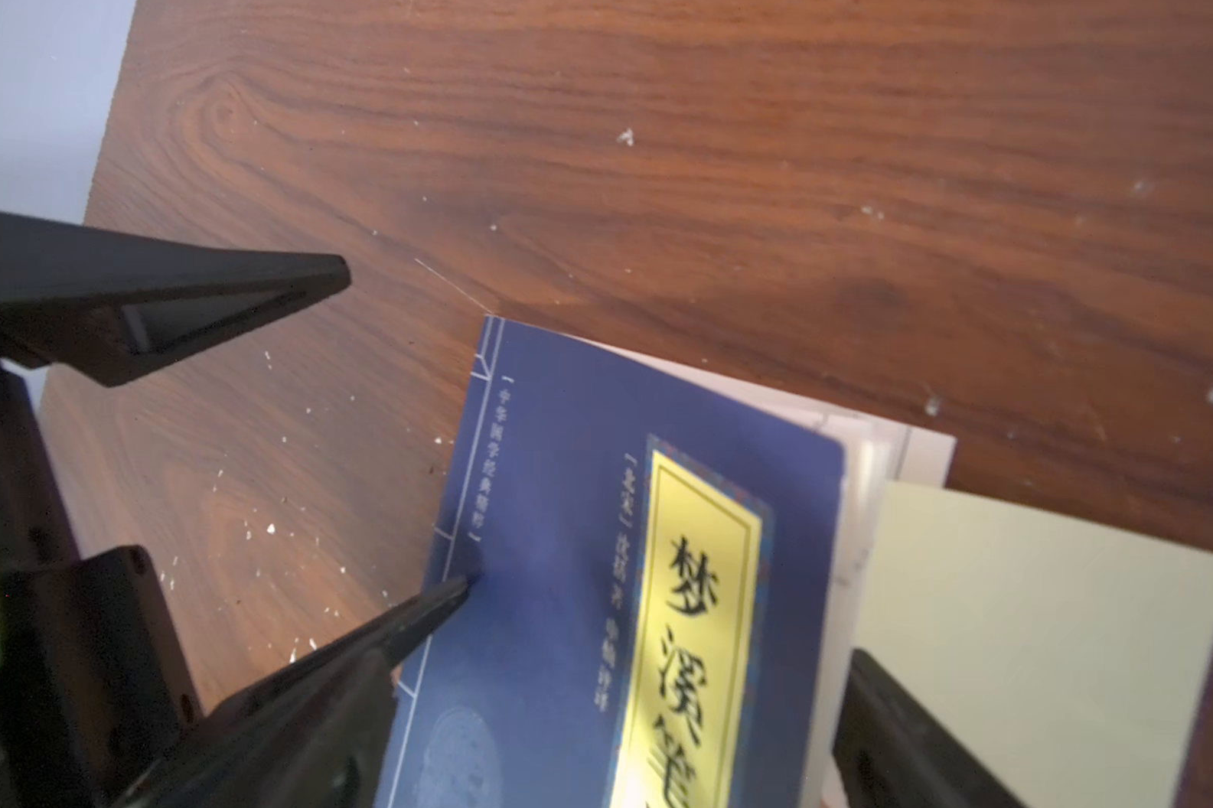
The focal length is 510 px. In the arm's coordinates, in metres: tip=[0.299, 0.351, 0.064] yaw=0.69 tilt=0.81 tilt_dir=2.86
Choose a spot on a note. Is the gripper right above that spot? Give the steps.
Note: at (1041, 627)
Where the gripper would land: (649, 622)
Error right in the picture ≈ 0.074 m
Error up in the picture ≈ 0.006 m
Picture right, in the arm's axes = (cos(yaw), sin(yaw)) = (cos(0.69), sin(0.69)) = (0.771, 0.637)
Picture up, in the arm's axes = (-sin(yaw), cos(yaw)) = (-0.637, 0.771)
Move = error right × picture right + error up × picture up = 0.074 × (0.771, 0.637) + 0.006 × (-0.637, 0.771) = (0.053, 0.052) m
New position = tip + move = (0.299, 0.351) + (0.053, 0.052) = (0.352, 0.403) m
Length of the move = √(0.053² + 0.052²) = 0.074 m
Lined up (within 0.02 m)? 0.074 ≥ 0.02, so no
